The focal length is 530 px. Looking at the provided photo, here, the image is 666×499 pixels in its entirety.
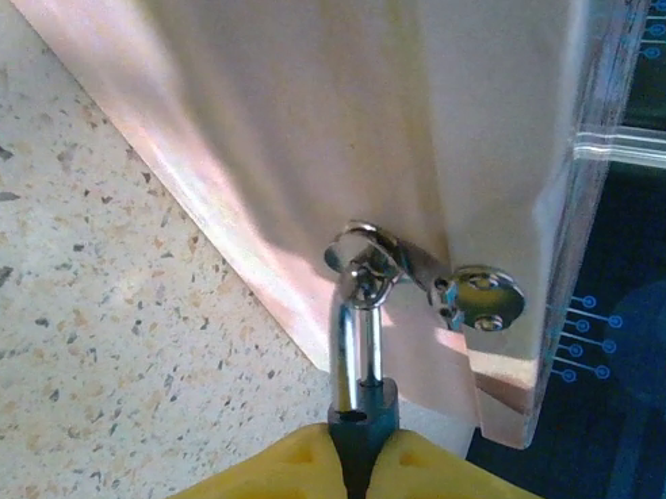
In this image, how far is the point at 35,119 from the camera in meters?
0.09

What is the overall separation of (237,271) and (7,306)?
63 mm

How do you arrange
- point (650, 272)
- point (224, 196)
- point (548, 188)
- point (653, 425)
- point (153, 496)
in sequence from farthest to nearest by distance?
1. point (650, 272)
2. point (653, 425)
3. point (153, 496)
4. point (224, 196)
5. point (548, 188)

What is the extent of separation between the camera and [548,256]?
0.262ft

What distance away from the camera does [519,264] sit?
0.269 feet

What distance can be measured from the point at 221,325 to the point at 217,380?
18 mm

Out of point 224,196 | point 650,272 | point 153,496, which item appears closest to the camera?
point 224,196

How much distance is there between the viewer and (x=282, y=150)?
0.09 m

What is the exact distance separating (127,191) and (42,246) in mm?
21

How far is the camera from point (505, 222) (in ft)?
0.25

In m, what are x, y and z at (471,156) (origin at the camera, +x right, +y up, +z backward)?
(0.018, 0.012, -0.068)

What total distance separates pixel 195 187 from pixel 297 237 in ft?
0.08

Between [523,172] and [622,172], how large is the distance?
0.85 metres

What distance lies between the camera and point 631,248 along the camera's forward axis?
2.443 ft

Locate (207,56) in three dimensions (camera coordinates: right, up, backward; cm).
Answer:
(-1.8, 2.8, -7.7)

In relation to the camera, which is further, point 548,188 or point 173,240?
point 173,240

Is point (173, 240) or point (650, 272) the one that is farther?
point (650, 272)

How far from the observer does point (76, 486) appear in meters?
0.12

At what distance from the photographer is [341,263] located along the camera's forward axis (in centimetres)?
9.6

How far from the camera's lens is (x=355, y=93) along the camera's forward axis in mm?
69

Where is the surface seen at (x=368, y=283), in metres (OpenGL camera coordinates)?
(0.006, -0.006, -0.089)

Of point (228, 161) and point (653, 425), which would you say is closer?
point (228, 161)
